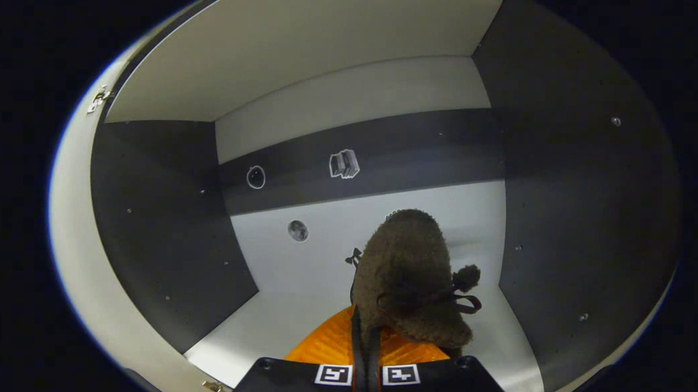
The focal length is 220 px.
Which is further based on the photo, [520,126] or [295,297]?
[295,297]

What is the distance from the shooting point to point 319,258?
34.8 centimetres

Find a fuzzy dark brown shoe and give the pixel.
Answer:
(412,279)

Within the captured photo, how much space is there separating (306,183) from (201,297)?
0.30 meters

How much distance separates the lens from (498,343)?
149mm

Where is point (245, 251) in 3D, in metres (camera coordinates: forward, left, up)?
(0.395, 0.219, -0.126)

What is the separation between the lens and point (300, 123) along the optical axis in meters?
0.32

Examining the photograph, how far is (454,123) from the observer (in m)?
0.26

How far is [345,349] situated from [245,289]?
402 mm

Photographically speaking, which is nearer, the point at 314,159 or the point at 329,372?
the point at 329,372

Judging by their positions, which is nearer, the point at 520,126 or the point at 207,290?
the point at 520,126

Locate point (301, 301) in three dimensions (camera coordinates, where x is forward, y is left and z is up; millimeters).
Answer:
(353, 95, -228)

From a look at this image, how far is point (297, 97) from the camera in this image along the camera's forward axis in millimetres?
316

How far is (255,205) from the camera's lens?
366 millimetres

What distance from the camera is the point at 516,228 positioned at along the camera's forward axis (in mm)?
222

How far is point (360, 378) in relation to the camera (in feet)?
0.17

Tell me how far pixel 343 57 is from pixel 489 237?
0.38 meters

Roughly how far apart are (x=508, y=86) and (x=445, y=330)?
0.29 m
